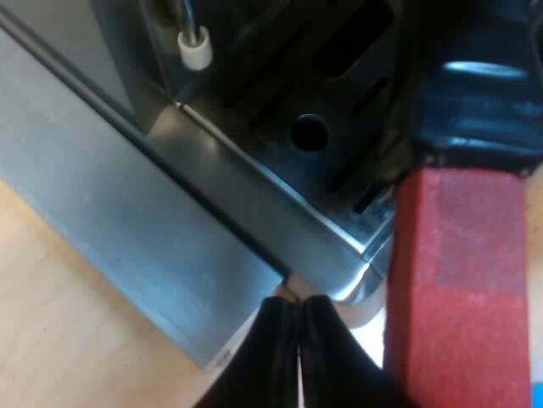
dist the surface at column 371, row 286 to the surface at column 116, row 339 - 133 millimetres.
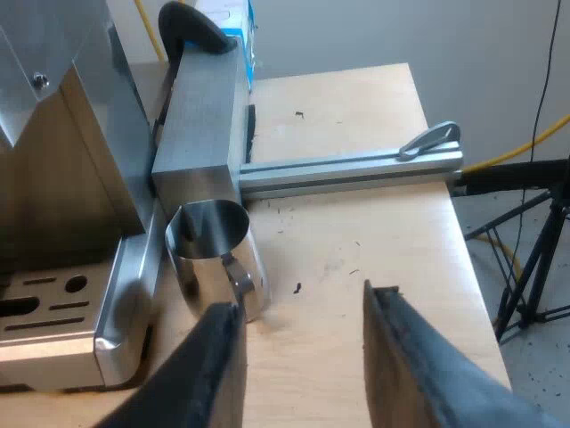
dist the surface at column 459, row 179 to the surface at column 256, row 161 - 236 millimetres.
